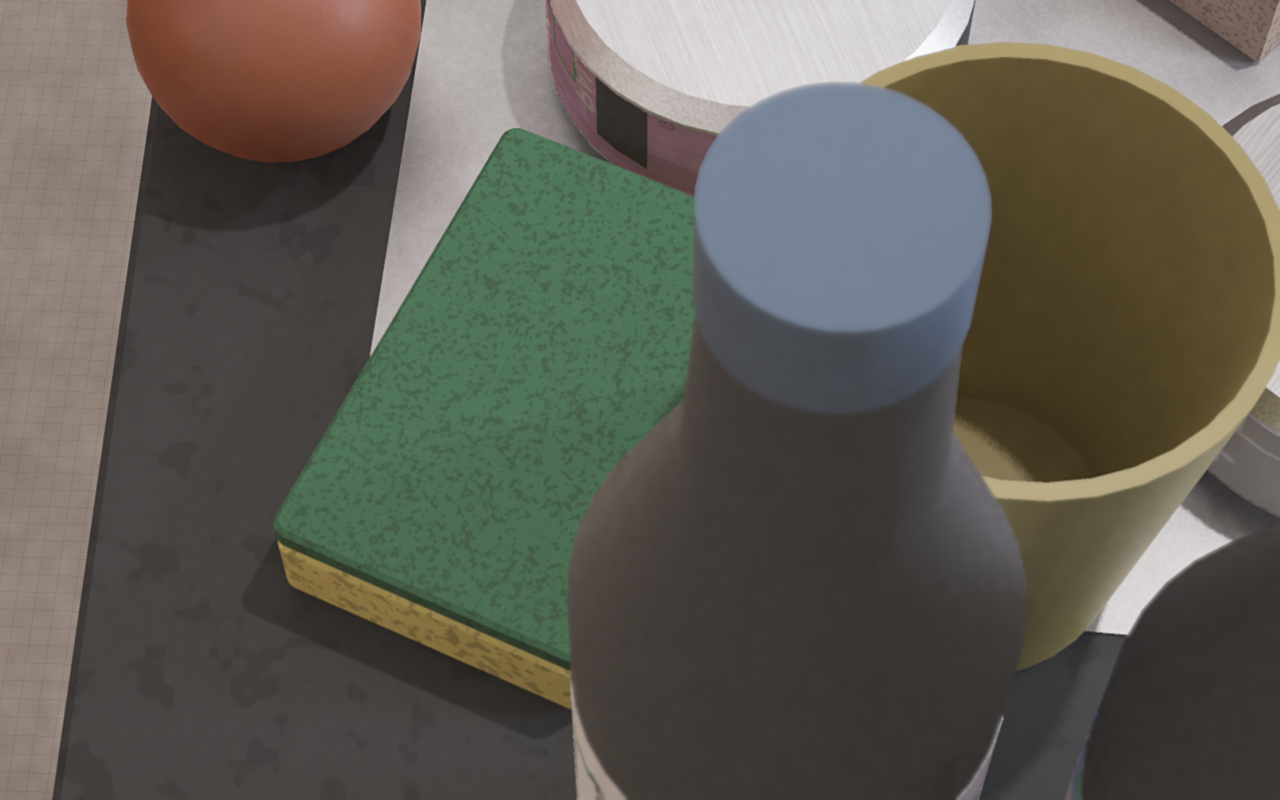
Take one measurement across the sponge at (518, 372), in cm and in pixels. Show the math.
Physical span ≈ 9.8 cm
Edge pixels: (413, 638), (602, 160)
Apparent span = √((602 - 413)² + (638 - 160)²) = 514 px
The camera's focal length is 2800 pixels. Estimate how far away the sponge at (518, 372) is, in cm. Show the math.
Distance = focal length · physical span / apparent span = 2800 · 9.8 / 514 = 53.4 cm
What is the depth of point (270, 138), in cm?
53.0
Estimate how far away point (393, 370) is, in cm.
51.0
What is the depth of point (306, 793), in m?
0.50
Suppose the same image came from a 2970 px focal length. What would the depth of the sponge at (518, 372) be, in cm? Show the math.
Distance = focal length · physical span / apparent span = 2970 · 9.8 / 514 = 56.6 cm
